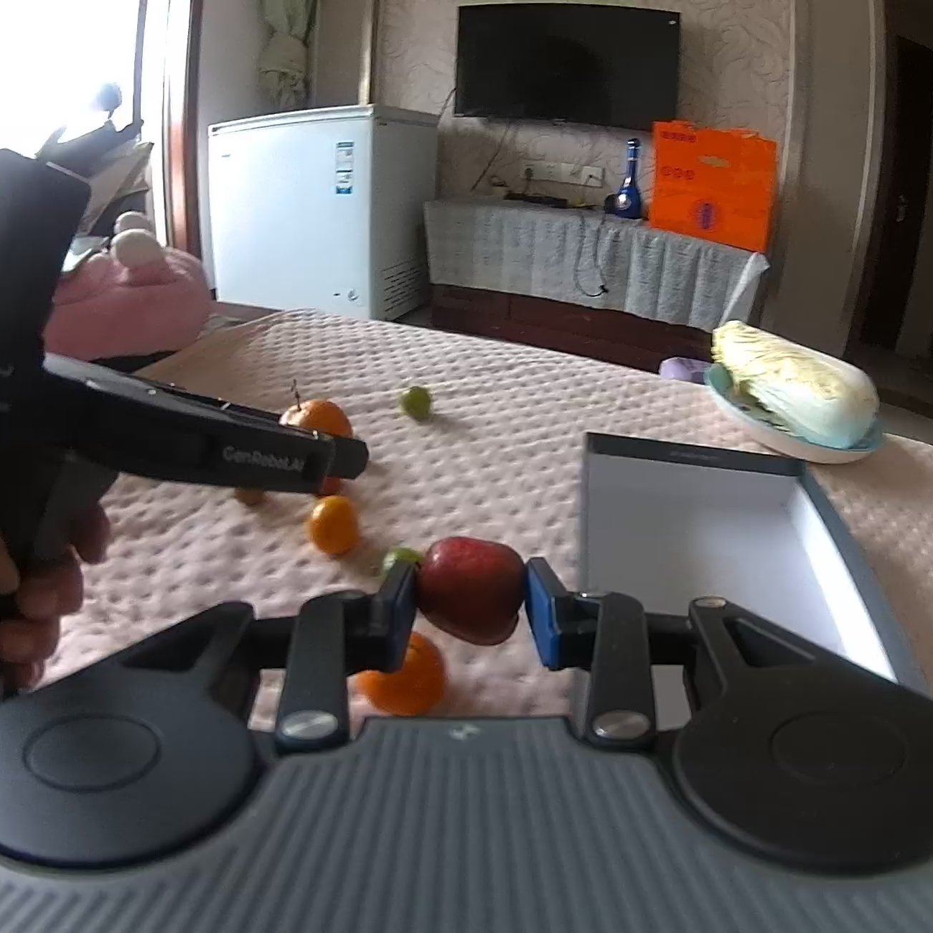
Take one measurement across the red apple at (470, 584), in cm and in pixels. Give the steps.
Real size ≈ 2.5 cm
Opposite edges: (457, 636), (482, 539)
Size in the image = √((482 − 457)² + (636 − 539)²) = 100 px
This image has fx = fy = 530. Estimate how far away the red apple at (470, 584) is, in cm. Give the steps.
Depth = focal length × real size ÷ size in the image = 530 × 2.5 ÷ 100 = 13.2 cm
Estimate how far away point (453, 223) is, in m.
1.851
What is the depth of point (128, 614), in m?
0.240
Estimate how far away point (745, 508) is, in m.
0.348
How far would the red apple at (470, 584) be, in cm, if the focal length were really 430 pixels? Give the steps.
Depth = focal length × real size ÷ size in the image = 430 × 2.5 ÷ 100 = 10.8 cm
